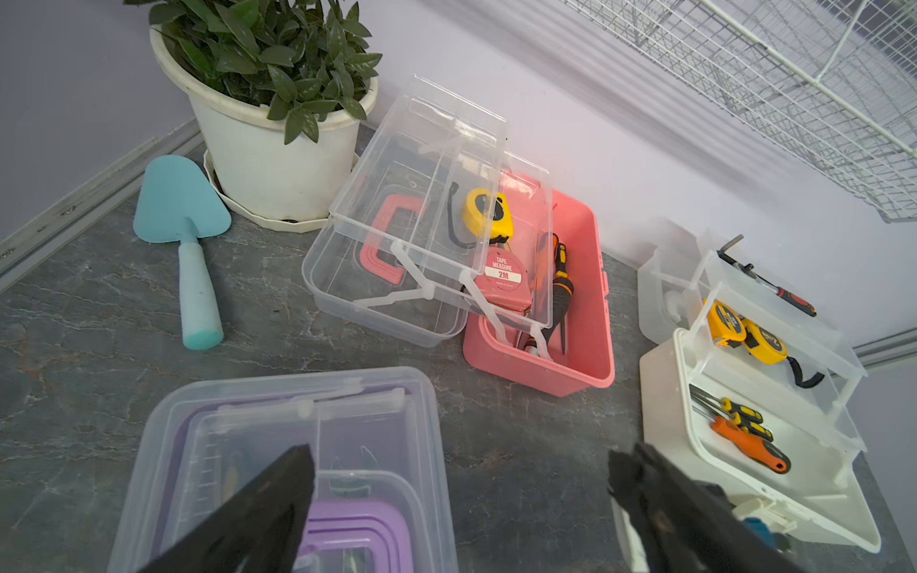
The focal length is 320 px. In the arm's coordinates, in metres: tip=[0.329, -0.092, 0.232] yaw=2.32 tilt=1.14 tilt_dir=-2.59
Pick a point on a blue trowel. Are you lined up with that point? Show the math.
Blue trowel: at (182, 213)
Spot straight below the gripper: (355, 508)
Offset right in the picture ≈ -0.210 m
Offset up in the picture ≈ 0.225 m
Picture right, in the arm's axes = (cos(yaw), sin(yaw)) = (cos(2.32), sin(2.32)) = (-0.681, 0.732)
Picture up, in the arm's axes = (-sin(yaw), cos(yaw)) = (-0.732, -0.681)
Move = offset right × picture right + offset up × picture up = -0.210 × (-0.681, 0.732) + 0.225 × (-0.732, -0.681) = (-0.022, -0.307) m
New position = tip + move = (0.329, -0.092) + (-0.022, -0.307) = (0.307, -0.399) m
Distance to move = √((-0.022)² + (-0.307)²) = 0.308 m
Lined up (within 0.02 m)? 0.308 ≥ 0.02, so no
